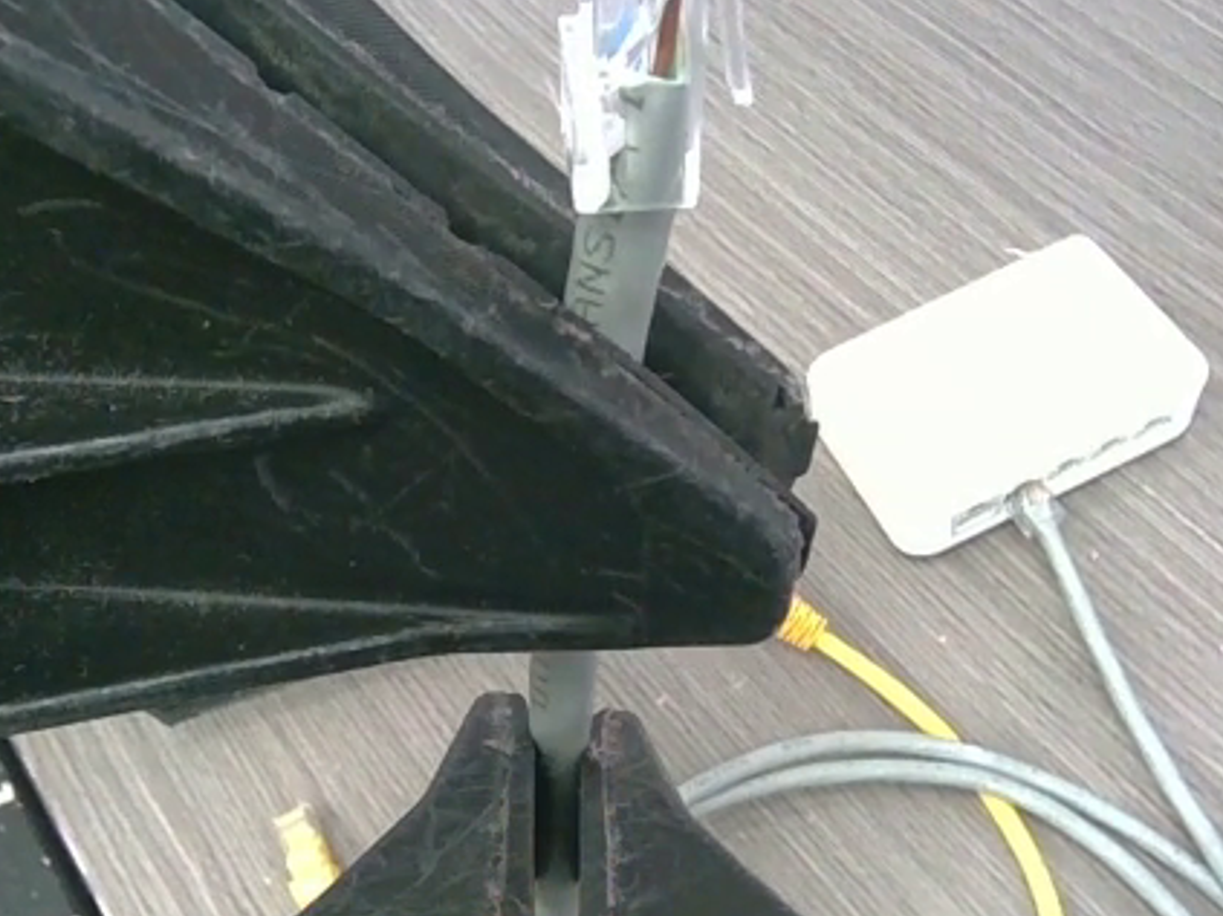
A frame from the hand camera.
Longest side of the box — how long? 10.7 cm
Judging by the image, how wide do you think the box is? 7.2 cm
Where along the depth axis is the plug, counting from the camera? 7.6 cm
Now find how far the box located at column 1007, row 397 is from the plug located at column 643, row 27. 32.4 cm
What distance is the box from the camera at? 37.5 cm
